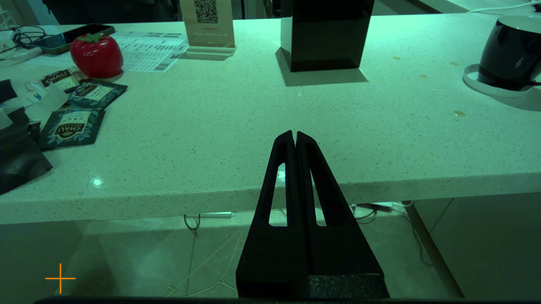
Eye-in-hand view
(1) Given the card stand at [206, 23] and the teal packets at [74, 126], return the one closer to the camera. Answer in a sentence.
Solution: From the camera's viewpoint, the closer of the card stand at [206, 23] and the teal packets at [74, 126] is the teal packets.
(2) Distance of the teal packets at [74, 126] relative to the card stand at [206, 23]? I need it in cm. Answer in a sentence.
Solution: Measured point to point, the card stand at [206, 23] and the teal packets at [74, 126] are 31.9 cm apart.
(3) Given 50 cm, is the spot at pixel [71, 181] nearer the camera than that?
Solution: Yes
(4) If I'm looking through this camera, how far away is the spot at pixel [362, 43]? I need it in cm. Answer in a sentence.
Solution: Looking through the camera, the spot at pixel [362, 43] is about 49.0 cm away.
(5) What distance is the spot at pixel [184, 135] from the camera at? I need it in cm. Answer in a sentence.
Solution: The camera sees the spot at pixel [184, 135] at a depth of 36.4 cm.
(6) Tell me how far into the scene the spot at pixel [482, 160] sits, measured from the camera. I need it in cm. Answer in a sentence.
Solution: The distance from the camera to the spot at pixel [482, 160] is 32.9 cm.
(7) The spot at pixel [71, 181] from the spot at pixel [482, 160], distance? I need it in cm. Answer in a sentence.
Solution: The real-world distance between the spot at pixel [71, 181] and the spot at pixel [482, 160] is approximately 48.3 cm.
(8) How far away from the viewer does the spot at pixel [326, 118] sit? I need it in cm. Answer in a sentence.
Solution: From where the picture was taken, the spot at pixel [326, 118] is about 39.6 cm away.
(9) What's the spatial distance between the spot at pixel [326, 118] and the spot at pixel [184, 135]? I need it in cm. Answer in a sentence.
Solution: The estimated distance from the spot at pixel [184, 135] to the spot at pixel [326, 118] is 19.9 cm.
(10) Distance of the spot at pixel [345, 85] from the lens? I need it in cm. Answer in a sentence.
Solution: Along the camera's viewing axis, the spot at pixel [345, 85] is 46.9 cm out.
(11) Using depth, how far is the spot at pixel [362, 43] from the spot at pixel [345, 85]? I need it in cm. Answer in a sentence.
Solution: The actual distance between the spot at pixel [362, 43] and the spot at pixel [345, 85] is close to 9.1 cm.
